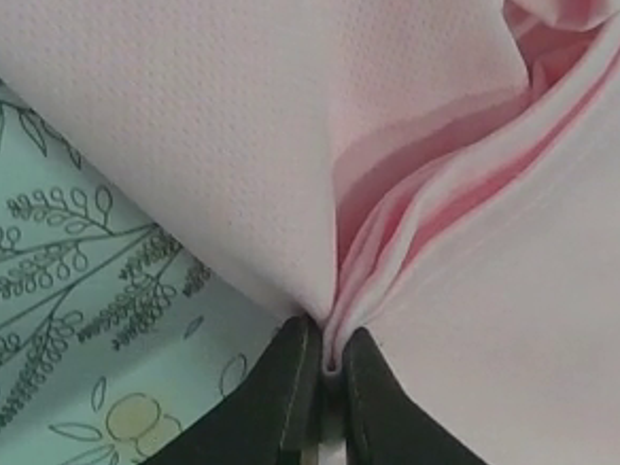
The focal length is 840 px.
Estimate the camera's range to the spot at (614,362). 8.7 in
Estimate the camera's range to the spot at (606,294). 8.3 in
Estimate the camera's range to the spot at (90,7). 4.9 in
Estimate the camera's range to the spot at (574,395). 8.6 in
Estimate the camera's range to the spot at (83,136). 5.2 in
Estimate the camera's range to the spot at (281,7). 5.5 in
